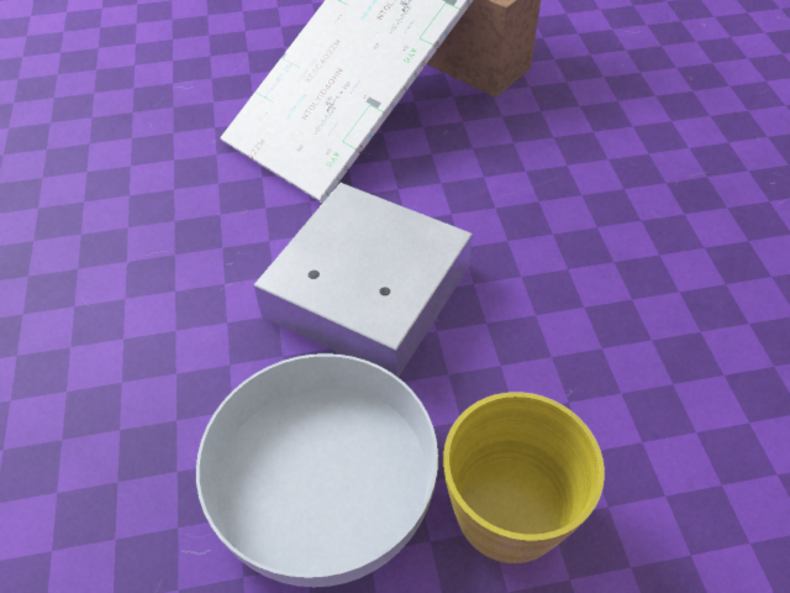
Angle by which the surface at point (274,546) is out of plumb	90 degrees
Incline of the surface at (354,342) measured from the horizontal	90 degrees
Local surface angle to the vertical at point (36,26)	90 degrees
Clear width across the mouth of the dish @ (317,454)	3 inches
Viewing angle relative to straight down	38 degrees
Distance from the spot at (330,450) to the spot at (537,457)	3 inches
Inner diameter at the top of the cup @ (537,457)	2 inches
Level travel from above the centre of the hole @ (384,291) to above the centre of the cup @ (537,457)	4 inches
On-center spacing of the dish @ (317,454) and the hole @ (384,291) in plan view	3 inches
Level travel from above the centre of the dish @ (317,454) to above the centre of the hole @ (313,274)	3 inches
